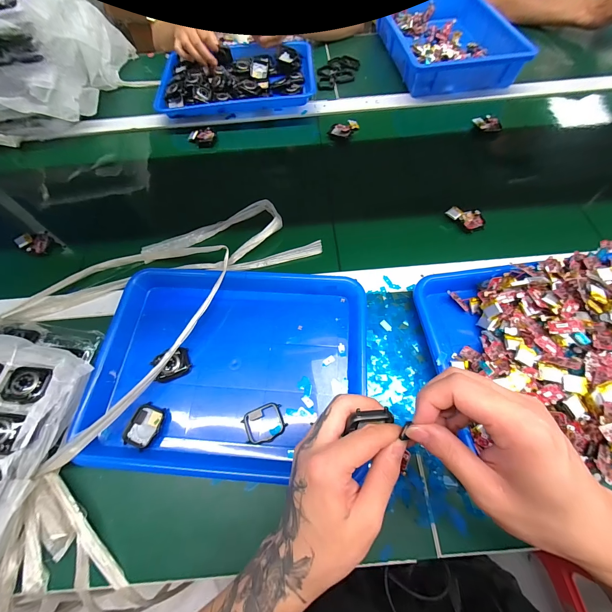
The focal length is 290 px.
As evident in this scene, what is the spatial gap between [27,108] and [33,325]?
0.44 metres

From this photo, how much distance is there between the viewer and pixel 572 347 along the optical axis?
0.32 m

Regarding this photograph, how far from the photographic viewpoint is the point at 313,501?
18.7 centimetres

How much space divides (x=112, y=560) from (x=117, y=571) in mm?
12

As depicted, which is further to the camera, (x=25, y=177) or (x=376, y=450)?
(x=25, y=177)

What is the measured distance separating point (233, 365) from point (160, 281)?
16.8cm

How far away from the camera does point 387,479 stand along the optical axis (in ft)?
0.66

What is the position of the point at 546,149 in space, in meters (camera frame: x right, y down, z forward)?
(0.991, -0.646, 1.177)

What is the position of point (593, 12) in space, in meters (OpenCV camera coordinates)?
(0.639, -0.651, 0.633)

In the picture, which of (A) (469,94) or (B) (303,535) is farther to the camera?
(A) (469,94)

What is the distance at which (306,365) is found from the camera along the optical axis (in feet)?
1.20

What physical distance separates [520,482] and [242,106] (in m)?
0.71

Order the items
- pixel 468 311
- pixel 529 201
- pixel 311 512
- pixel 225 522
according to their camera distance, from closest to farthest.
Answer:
1. pixel 311 512
2. pixel 225 522
3. pixel 468 311
4. pixel 529 201

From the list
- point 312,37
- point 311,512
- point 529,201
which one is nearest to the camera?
point 311,512

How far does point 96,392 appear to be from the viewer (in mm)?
344

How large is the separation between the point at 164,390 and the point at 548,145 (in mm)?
1607

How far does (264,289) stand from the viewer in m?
0.40

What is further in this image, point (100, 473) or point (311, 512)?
point (100, 473)

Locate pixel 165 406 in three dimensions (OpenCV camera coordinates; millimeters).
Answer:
(-173, 124, 352)

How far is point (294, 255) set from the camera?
444mm

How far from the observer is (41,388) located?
31.5 centimetres

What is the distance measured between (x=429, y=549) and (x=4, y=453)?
43.4 centimetres

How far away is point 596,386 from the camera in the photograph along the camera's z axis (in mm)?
294
